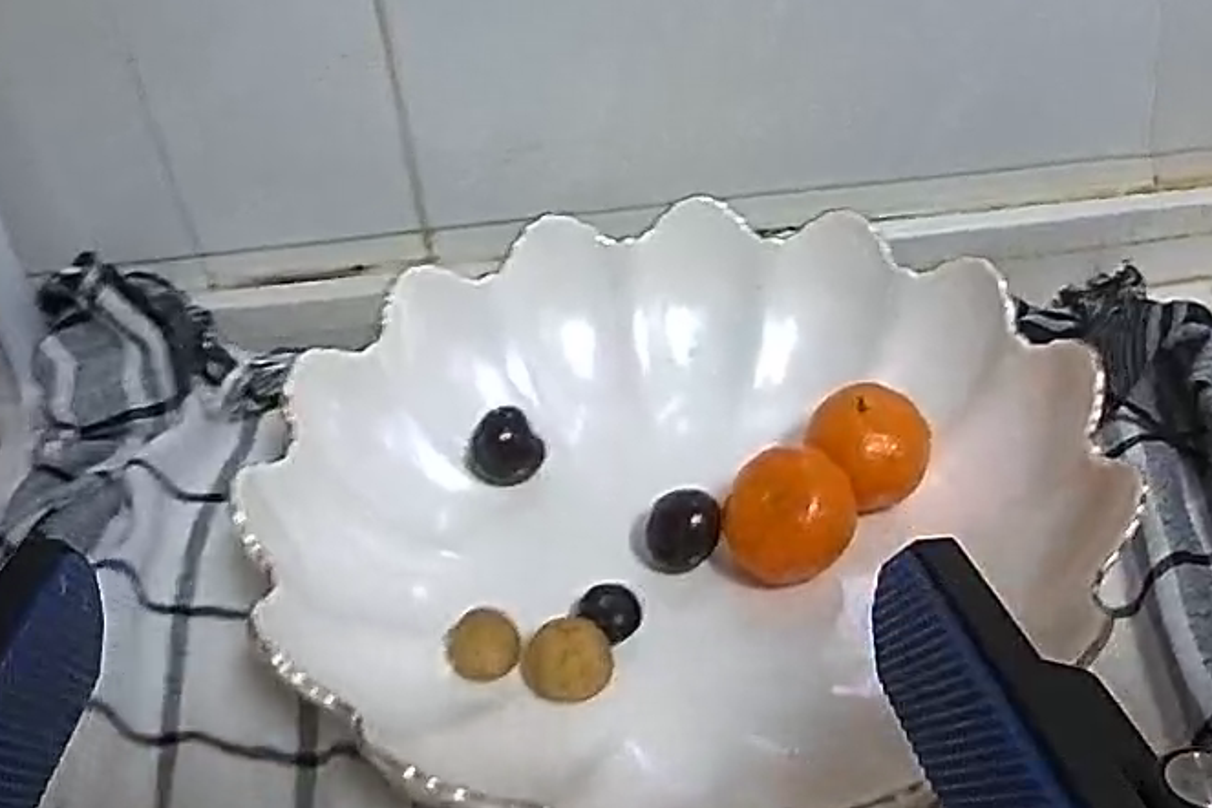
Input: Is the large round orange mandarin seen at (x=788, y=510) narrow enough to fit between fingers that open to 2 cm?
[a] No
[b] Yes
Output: [a] No
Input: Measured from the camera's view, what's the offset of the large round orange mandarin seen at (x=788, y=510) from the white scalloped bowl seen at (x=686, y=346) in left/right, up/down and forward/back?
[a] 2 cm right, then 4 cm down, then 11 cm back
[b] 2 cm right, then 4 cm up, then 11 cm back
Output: [a] 2 cm right, then 4 cm down, then 11 cm back
